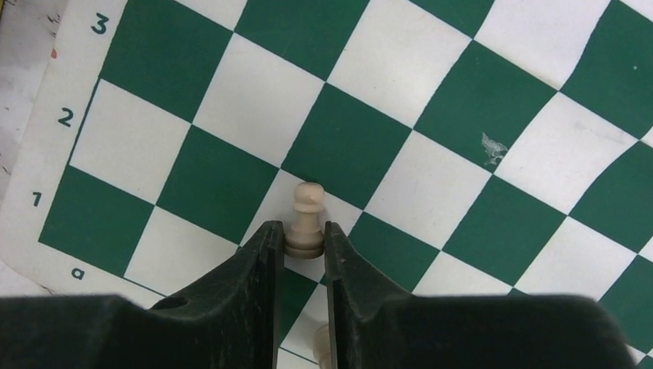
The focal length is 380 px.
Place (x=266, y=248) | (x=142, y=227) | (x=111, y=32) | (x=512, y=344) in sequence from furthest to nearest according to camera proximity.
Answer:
1. (x=142, y=227)
2. (x=111, y=32)
3. (x=266, y=248)
4. (x=512, y=344)

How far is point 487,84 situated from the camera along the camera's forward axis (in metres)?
0.14

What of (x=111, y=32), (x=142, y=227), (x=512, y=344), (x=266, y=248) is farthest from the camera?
(x=142, y=227)

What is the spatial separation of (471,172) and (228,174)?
0.10 metres

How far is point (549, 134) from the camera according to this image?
14.4 cm

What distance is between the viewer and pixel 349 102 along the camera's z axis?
0.457ft

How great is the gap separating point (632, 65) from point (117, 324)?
0.18 metres

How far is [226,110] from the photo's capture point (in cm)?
13.9

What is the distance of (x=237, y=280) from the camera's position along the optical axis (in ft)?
0.28

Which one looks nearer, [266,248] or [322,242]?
[266,248]

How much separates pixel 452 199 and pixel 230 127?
9.1cm

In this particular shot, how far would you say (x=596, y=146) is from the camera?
146 mm

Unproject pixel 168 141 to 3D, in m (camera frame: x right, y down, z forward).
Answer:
(-0.060, -0.017, 0.142)

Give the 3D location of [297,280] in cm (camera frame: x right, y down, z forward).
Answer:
(-1.2, 4.1, 15.9)

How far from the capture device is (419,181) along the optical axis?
0.15 metres

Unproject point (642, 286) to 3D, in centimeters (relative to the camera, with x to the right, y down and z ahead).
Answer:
(13.5, 4.4, 16.4)

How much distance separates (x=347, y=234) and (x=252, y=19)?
89 mm

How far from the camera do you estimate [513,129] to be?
5.64 inches

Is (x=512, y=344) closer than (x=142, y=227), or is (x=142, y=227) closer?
(x=512, y=344)

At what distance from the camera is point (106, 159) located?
0.14 m

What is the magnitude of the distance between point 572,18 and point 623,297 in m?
0.12

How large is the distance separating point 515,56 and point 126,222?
6.37 inches
